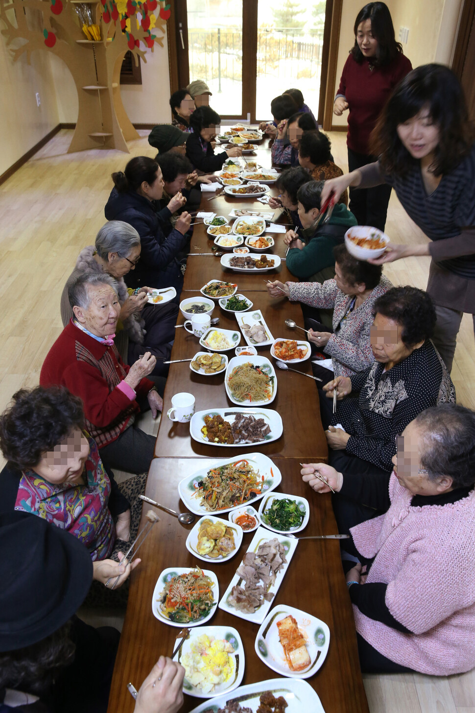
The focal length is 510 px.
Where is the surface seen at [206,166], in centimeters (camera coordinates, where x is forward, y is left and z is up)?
(482, 29, 178)

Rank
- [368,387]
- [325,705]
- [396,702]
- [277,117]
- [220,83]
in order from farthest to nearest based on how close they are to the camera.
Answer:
[220,83] → [277,117] → [368,387] → [396,702] → [325,705]

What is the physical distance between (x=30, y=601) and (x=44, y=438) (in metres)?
0.53

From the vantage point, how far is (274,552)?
4.94ft

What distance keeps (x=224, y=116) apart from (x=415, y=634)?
29.5 ft

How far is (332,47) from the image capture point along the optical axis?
805 centimetres

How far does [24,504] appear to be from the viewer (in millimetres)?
1547

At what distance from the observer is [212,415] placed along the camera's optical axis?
2.00 metres

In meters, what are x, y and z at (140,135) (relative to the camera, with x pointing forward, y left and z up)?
(8.66, 1.64, 3.72)

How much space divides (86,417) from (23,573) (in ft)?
3.83

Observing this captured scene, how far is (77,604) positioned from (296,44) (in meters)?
9.18

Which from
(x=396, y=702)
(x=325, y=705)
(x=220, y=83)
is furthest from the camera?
(x=220, y=83)

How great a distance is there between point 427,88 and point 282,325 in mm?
1186

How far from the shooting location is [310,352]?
235 cm

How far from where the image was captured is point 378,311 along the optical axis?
204 centimetres

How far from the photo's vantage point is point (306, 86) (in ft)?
28.4

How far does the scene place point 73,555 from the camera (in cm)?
123

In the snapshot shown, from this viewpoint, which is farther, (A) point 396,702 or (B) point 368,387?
(B) point 368,387

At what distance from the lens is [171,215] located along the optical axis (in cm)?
400

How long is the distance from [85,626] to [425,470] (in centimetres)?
111

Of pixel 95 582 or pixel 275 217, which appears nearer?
pixel 95 582

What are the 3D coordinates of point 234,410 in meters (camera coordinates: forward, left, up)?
(2.01, 0.01, -0.21)
